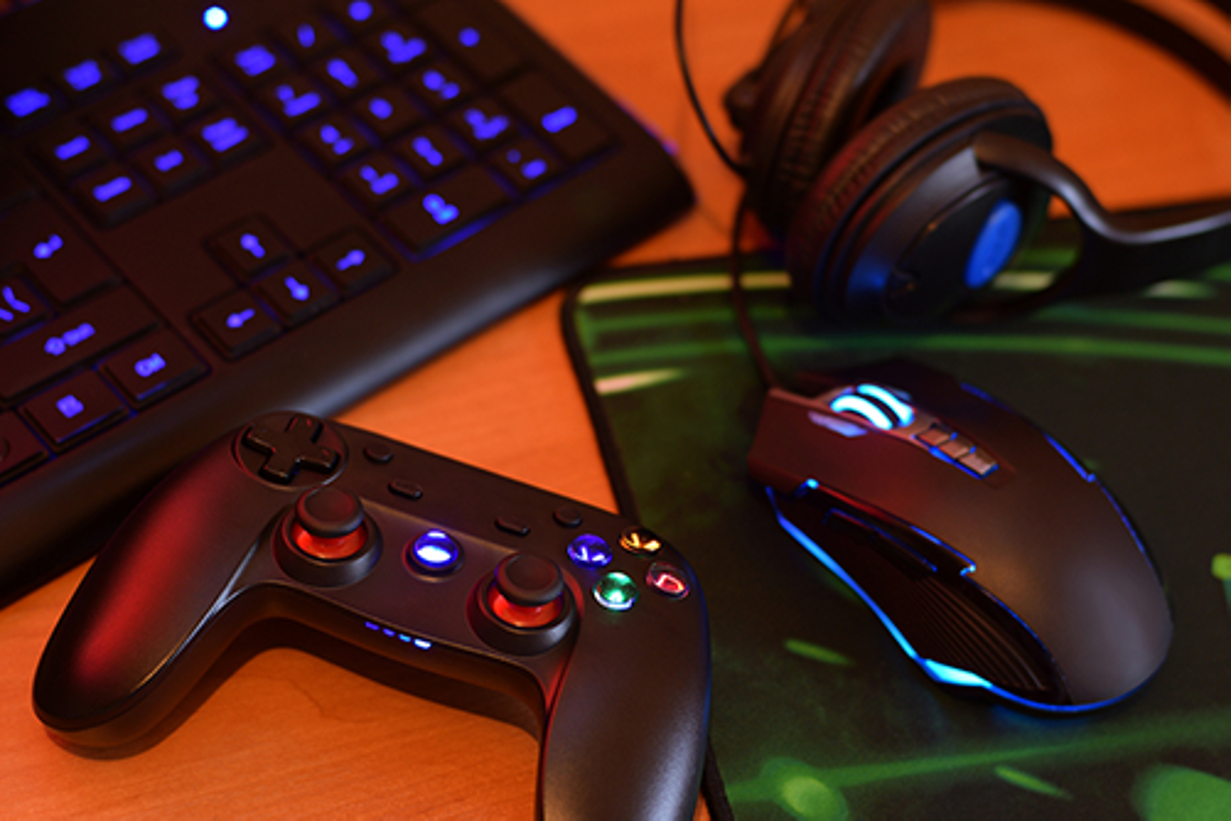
The range from the camera to the backlit keyboard key at pixel 445,207 is 407mm.
The real-world distance between the backlit keyboard key at pixel 445,207 and the headphone ear cup at pixel 912,205 is approximately 132mm.
The real-world distance between the controller grip at pixel 153,605 and the gaming mouse at pixel 964,534 is approximately 194mm.
The spot at 635,360 lies at a distance from the headphone cushion at pixel 895,158 of about 94mm.
Comparing how far the spot at 657,183 and the controller grip at pixel 153,605 are from the camera, the nearer is the controller grip at pixel 153,605.
The z-distance from the camera to the gaming mouse at pixel 964,534 is 350mm.
The distance from the camera to the headphone cushion at pixel 895,158 is 384mm.
